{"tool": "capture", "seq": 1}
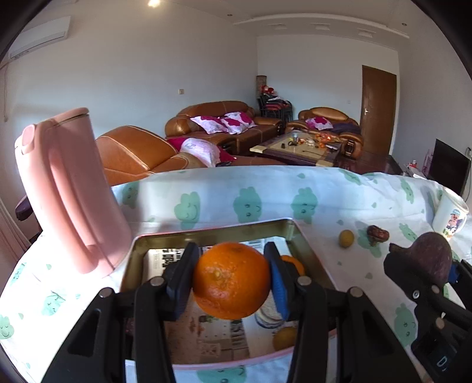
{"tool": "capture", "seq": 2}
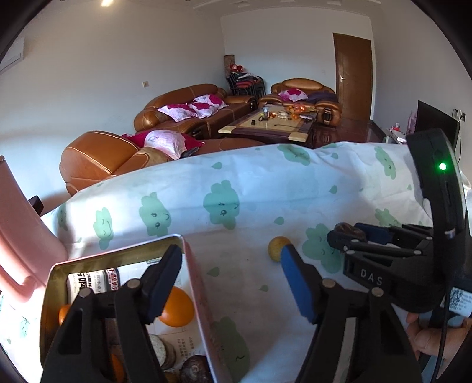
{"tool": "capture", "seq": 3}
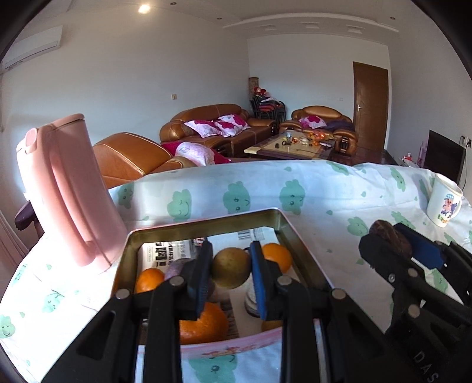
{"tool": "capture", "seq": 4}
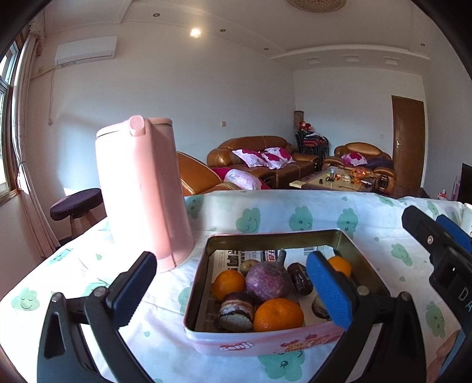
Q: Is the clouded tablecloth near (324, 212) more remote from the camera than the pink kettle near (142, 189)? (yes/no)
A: yes
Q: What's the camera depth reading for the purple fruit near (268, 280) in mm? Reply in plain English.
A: Its depth is about 165 millimeters.
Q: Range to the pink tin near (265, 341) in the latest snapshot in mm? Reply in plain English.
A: Depth: 109 millimeters.
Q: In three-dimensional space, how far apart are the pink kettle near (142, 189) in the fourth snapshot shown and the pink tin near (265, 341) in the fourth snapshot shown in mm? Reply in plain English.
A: Somewhere around 171 millimeters.
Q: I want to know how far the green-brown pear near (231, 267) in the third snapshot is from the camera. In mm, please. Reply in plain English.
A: It's about 103 millimeters away.
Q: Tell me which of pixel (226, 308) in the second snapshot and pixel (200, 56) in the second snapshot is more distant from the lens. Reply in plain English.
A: It's pixel (200, 56) in the second snapshot.
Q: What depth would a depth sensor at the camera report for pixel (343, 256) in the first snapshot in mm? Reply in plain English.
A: Somewhere near 212 millimeters.
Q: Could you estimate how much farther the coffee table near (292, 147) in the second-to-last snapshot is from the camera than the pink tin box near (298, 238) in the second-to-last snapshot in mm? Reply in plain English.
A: 1516 millimeters more distance.
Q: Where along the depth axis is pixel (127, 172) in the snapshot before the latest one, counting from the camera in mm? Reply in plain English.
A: Close to 980 millimeters.
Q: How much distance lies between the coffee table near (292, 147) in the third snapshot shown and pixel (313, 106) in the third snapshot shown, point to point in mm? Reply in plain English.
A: About 2521 millimeters.
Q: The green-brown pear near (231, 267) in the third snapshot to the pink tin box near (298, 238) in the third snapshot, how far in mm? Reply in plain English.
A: Close to 109 millimeters.
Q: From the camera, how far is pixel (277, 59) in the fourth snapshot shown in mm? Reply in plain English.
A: The depth is 3167 millimeters.
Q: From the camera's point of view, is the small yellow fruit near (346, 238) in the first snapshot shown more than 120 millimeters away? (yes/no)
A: yes
